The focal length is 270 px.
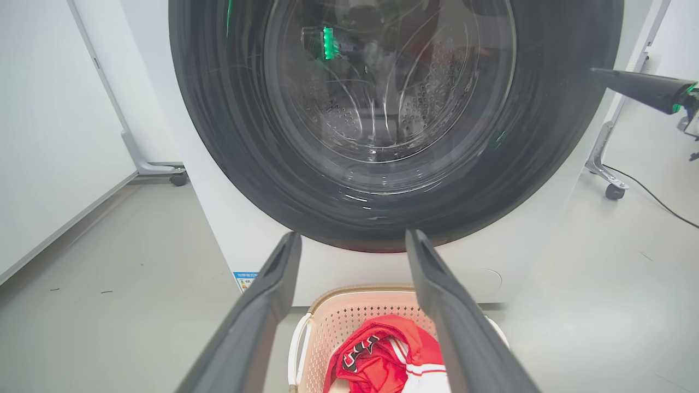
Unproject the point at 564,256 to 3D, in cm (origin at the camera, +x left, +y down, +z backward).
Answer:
(-66.0, 14.7, -79.9)

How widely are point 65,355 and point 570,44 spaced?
83.2cm

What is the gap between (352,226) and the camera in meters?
0.420

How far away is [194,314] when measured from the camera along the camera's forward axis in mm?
505

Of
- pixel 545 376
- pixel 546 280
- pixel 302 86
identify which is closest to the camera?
pixel 302 86

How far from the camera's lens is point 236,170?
404 mm

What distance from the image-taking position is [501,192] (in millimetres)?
362

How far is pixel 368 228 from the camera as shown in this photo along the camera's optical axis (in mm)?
418

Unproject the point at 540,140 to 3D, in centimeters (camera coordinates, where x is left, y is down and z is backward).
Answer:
(-23.5, -8.5, -32.3)

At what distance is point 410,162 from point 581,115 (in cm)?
20.9

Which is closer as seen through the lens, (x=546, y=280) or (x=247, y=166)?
(x=247, y=166)

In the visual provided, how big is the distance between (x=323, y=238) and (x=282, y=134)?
174 millimetres

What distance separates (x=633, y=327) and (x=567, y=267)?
20.0 cm

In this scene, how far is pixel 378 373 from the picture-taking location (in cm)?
41.9

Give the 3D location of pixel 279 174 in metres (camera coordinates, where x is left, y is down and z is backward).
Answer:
(0.107, -0.052, -0.407)

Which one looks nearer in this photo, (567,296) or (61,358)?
(61,358)

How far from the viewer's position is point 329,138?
400 mm

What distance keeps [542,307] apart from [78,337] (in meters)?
0.962

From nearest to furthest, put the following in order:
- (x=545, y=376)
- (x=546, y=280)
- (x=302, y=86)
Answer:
(x=302, y=86) < (x=545, y=376) < (x=546, y=280)

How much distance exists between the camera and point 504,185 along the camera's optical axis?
357 millimetres

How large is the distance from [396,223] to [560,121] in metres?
0.240

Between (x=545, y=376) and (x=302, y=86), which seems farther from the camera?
(x=545, y=376)

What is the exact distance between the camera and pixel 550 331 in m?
0.588
